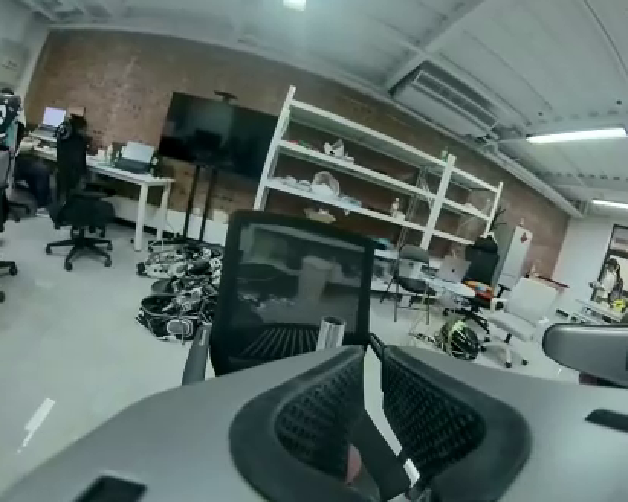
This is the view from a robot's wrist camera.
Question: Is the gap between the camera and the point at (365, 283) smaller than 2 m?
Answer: Yes.

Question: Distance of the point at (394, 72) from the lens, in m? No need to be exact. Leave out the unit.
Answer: 2.51

